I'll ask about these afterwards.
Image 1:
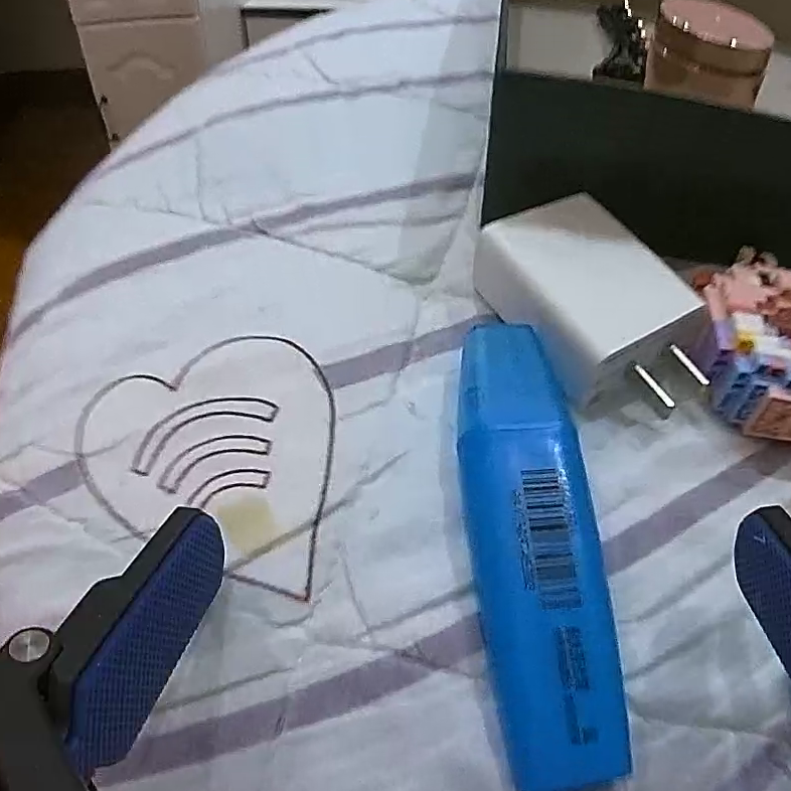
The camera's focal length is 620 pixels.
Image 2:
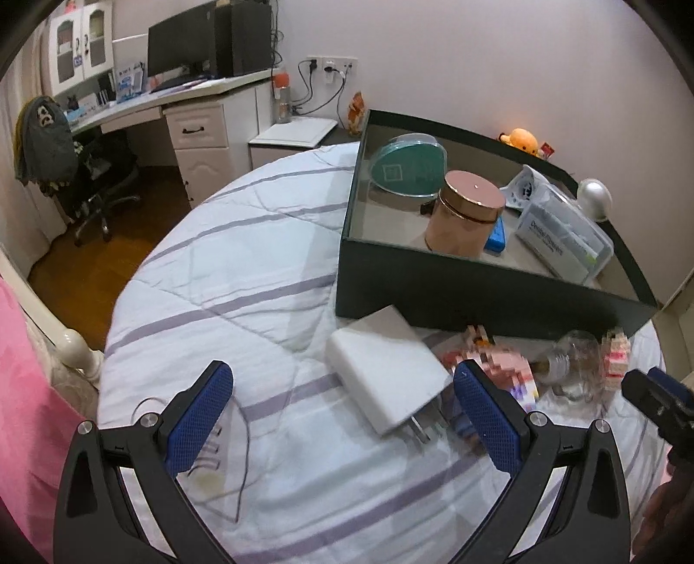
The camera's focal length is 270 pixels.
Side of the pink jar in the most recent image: right.
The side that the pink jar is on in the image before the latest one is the right.
